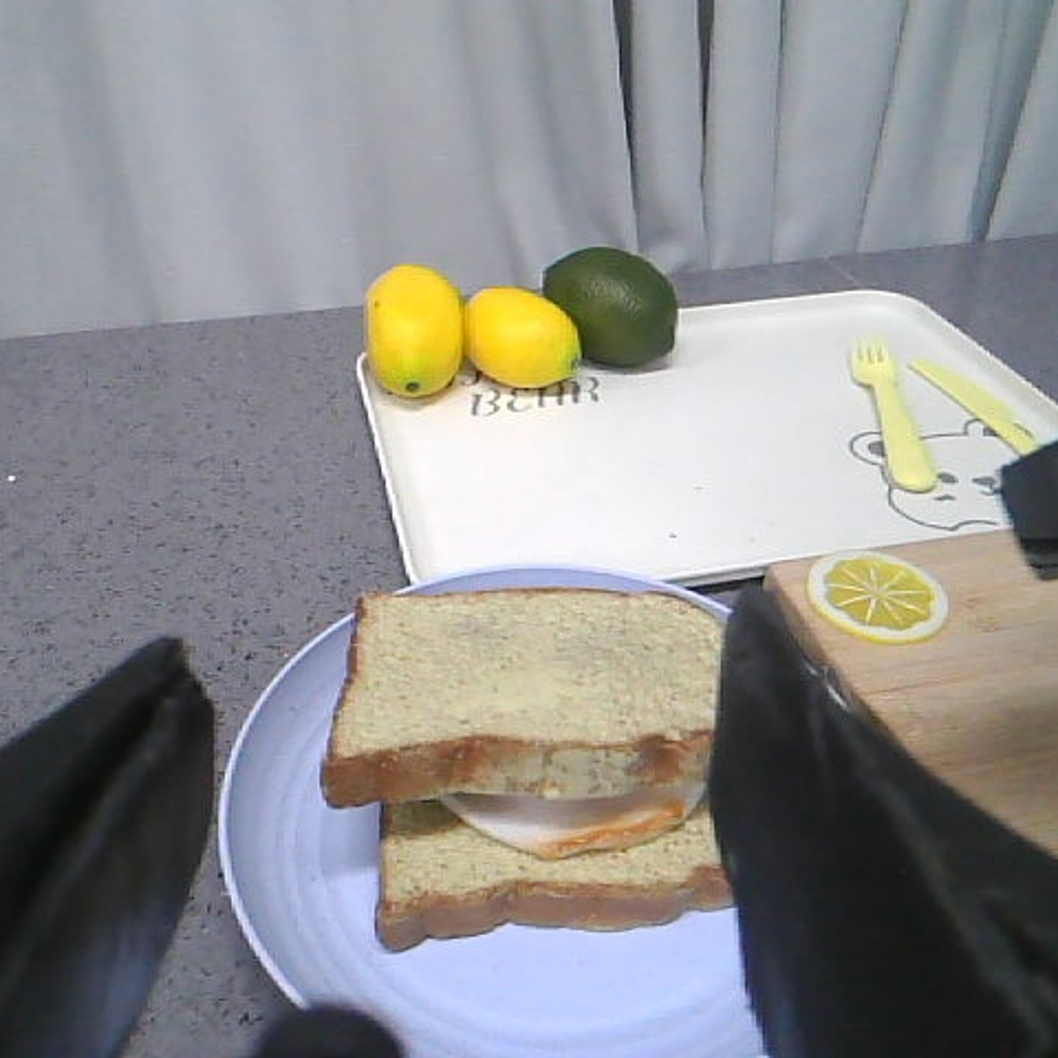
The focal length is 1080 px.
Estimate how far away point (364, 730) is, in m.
0.343
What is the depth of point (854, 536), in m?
0.527
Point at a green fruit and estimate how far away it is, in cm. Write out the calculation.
Pixel: (622, 303)
Opposite edges: (583, 249), (651, 360)
Span in pixels = sqrt((651 - 583)^2 + (360 - 249)^2) = 130 px
Real span: about 7.9 cm
Distance = focal length * real span / span in pixels = 1080 * 7.9 / 130 = 65.6 cm
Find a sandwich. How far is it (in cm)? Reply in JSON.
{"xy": [523, 728], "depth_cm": 34.1}
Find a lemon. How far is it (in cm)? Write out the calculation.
Pixel: (411, 303)
Opposite edges: (414, 265), (414, 395)
Span in pixels = 395 - 265 = 130 px
Real span: about 7.9 cm
Distance = focal length * real span / span in pixels = 1080 * 7.9 / 130 = 65.6 cm
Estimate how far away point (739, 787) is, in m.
0.108
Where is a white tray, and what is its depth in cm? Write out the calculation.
Pixel: (710, 463)
Opposite edges: (389, 493), (1043, 394)
Span in pixels = sqrt((1043 - 389)^2 + (493 - 394)^2) = 661 px
Real span: about 37.6 cm
Distance = focal length * real span / span in pixels = 1080 * 37.6 / 661 = 61.4 cm
